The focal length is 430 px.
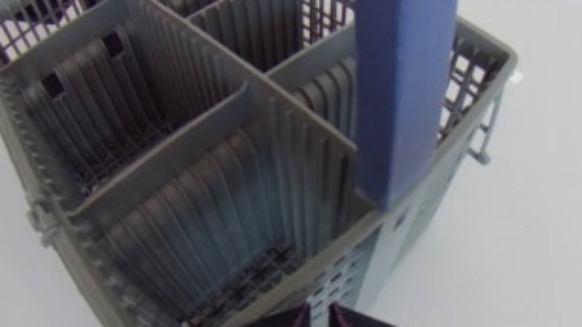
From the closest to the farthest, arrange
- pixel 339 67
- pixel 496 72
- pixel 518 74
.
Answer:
pixel 496 72 < pixel 339 67 < pixel 518 74

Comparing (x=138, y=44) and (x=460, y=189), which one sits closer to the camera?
(x=138, y=44)

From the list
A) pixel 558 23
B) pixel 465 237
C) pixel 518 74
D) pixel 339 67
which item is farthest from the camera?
pixel 558 23

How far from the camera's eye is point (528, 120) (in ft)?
0.88

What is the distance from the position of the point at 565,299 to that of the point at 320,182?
6.59 inches

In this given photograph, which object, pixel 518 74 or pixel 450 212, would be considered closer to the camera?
pixel 450 212

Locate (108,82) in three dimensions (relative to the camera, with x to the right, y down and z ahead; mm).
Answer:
(-96, -44, 209)

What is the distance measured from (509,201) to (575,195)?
0.169ft

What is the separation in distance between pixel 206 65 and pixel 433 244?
14.7 cm

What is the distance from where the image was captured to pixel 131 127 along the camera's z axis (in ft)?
0.73

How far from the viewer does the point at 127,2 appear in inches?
7.52

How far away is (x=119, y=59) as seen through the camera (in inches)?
8.09

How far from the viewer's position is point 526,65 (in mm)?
302

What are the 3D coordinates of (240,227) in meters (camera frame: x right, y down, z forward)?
(-0.019, 0.024, 0.163)

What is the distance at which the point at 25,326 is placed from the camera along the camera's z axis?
0.659 ft

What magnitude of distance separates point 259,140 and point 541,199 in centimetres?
18.6

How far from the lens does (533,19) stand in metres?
0.34

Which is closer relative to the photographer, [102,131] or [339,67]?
[339,67]

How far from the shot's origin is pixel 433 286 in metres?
0.20

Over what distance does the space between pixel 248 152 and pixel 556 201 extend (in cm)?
19.8

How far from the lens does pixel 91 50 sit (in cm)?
19.5

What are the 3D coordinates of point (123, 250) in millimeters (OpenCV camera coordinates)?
(-55, 27, 131)

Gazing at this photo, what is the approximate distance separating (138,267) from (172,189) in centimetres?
2.9
